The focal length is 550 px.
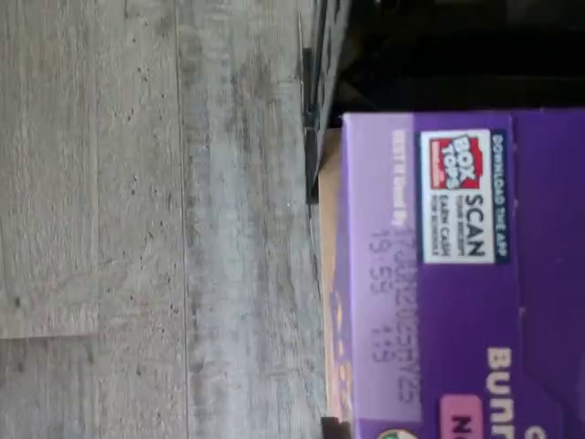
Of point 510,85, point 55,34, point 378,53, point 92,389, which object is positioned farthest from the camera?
point 55,34

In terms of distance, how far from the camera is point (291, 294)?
1.222 feet

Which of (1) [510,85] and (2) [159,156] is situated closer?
(1) [510,85]

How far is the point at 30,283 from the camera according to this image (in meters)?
0.368

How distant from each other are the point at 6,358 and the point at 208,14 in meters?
0.269

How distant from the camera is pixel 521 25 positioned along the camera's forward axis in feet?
0.823

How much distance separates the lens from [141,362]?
0.365 m

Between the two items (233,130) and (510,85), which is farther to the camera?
(233,130)

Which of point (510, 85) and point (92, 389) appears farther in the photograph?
point (92, 389)

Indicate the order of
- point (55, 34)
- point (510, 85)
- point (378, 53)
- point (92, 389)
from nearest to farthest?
point (378, 53) → point (510, 85) → point (92, 389) → point (55, 34)

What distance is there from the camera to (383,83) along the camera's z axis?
0.259m

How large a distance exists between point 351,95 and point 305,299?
154 mm

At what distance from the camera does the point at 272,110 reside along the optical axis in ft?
1.263

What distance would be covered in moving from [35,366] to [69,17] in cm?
23.8

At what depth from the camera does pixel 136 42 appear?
0.387 meters

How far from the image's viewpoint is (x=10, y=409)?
35.9 cm

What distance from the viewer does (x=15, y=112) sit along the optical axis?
0.380 meters

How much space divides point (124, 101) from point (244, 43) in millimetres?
92

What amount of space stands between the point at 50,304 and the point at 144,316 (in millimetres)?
62

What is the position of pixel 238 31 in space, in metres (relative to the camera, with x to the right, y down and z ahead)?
(-0.044, -0.139, 0.390)

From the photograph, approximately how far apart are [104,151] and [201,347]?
149mm

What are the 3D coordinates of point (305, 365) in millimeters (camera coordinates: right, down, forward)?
(4, 90, 368)

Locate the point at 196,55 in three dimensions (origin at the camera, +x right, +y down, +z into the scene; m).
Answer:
(-0.073, -0.122, 0.387)
